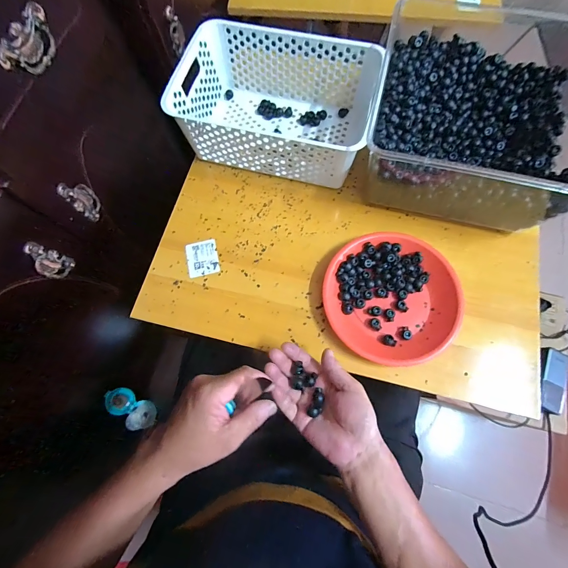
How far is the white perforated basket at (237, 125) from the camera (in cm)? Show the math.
Edges: (168, 82), (369, 124)
True size ≈ 34.9 cm
Size in the image = √((369 - 168)² + (124 - 82)²) = 205 px
Focal length ≈ 300 px
Distance = focal length × true size / size in the image = 300 × 34.9 / 205 = 51.1 cm
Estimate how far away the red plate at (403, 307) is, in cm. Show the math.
Edges: (322, 299), (463, 299)
True size ≈ 21.0 cm
Size in the image = 463 - 322 = 141 px
Distance = focal length × true size / size in the image = 300 × 21.0 / 141 = 44.7 cm
